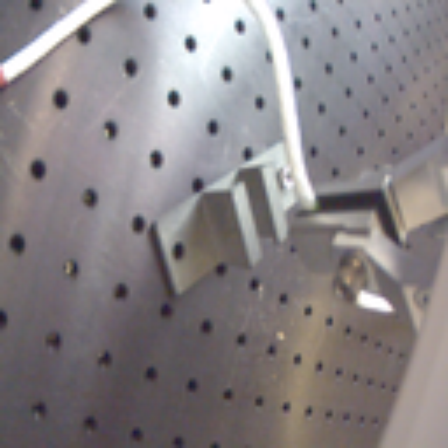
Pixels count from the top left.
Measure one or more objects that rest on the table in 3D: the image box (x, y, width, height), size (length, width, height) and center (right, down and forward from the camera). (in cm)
gray metal bracket: [154, 144, 144, 150], [9.1, 3.1, 3.0], [1.1, -0.5, 19.1] cm

